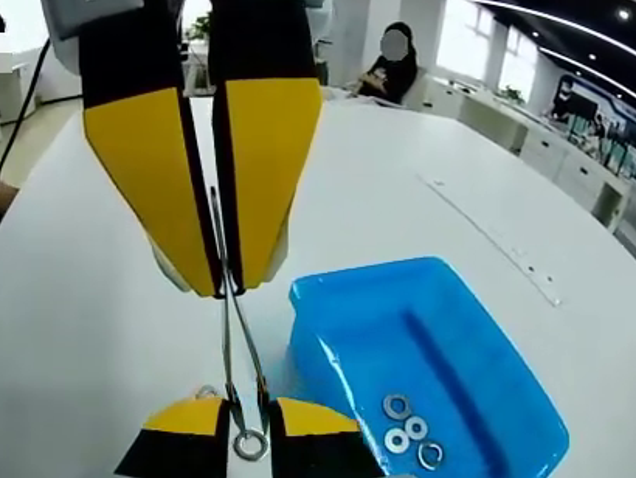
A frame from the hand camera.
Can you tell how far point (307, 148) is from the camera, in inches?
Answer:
2.7 inches
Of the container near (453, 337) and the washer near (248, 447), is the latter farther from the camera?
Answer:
Nope
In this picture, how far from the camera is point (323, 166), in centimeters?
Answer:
45.5 centimeters
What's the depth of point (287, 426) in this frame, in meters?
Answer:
0.082 meters
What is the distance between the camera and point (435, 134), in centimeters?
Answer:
77.7 centimeters
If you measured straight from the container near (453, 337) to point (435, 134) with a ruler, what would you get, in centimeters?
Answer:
68.7 centimeters
